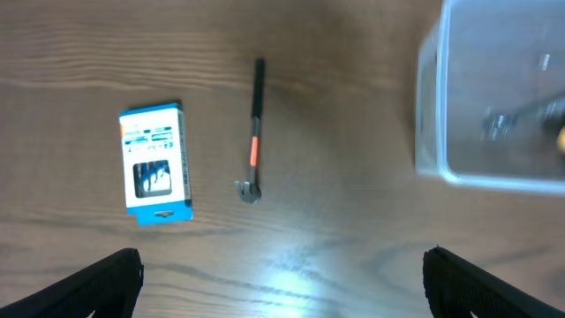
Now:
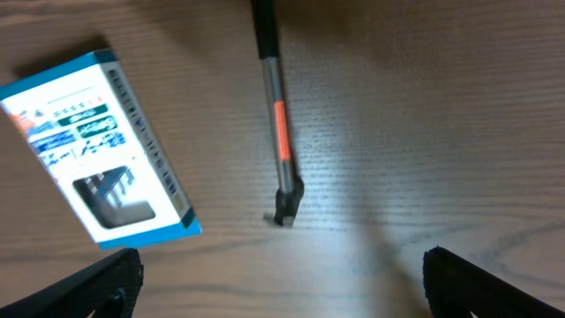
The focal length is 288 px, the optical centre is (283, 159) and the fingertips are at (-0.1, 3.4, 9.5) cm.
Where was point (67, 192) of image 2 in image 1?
[127, 170]
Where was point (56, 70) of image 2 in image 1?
[153, 107]
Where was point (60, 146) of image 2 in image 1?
[138, 143]
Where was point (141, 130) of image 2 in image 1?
[182, 144]
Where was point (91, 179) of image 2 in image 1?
[144, 166]
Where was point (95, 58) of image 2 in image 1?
[175, 106]
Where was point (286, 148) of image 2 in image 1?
[255, 161]
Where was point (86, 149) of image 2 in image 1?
[150, 147]
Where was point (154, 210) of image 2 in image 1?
[172, 189]
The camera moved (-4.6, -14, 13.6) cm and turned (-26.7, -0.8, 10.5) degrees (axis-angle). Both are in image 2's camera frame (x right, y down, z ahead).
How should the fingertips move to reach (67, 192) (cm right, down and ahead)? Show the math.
Same point in image 1: (127, 170)
Lens distortion: small
Corrected for the turn = (127, 170) rotated by (26.7, 0.8, -10.5) degrees = (113, 61)
Disparity in y = 61 − 192 = -131 px
Pixels from centre = 61 − 159 = -98 px
Depth = (focal length × move down − pixels from centre × move ahead) ÷ disparity = (288 × (-14) − (-98) × 13.6) ÷ (-131) = (-4032 − (-1332.8)) ÷ (-131) = -2699.2 ÷ (-131) = 20.6 cm
Right of the camera ≈ -15.7 cm
Down from the camera ≈ 2.4 cm
From the fingertips = (right, down, depth) − fingertips = (-15.7, 2.4, 20.6) − (-0.1, 3.4, 9.5) = (-15.6, -1.0, 11.1) cm
Between the fingers? no
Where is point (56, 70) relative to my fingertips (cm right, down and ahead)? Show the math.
Same point in image 1: (153, 107)
Lens distortion: small
Corrected for the turn = (153, 107) rotated by (26.7, 0.8, -10.5) degrees = (110, -23)
Disparity in y = -23 − 70 = -93 px
Pixels from centre = -23 − 159 = -182 px
Depth = (focal length × move down − pixels from centre × move ahead) ÷ disparity = (288 × (-14) − (-182) × 13.6) ÷ (-93) = (-4032 − (-2475.2)) ÷ (-93) = -1556.8 ÷ (-93) = 16.7 cm
Right of the camera ≈ -13.4 cm
Down from the camera ≈ -5.2 cm
From the fingertips = (right, down, depth) − fingertips = (-13.4, -5.2, 16.7) − (-0.1, 3.4, 9.5) = (-13.3, -8.6, 7.2) cm
Between the fingers? no
